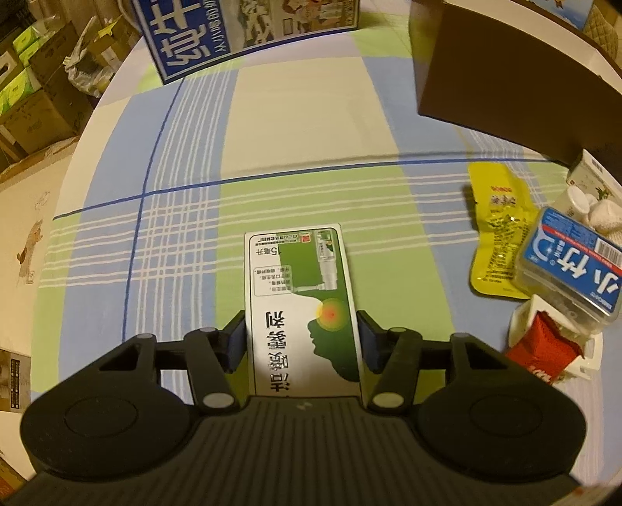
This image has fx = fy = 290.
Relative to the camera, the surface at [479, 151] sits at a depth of 221 millimeters.
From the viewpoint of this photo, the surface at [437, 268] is 179 millimeters away.
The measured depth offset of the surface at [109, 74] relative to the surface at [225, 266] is 469 millimeters.
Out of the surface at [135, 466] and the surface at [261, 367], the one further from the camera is the surface at [261, 367].
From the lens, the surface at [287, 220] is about 201 millimeters away.
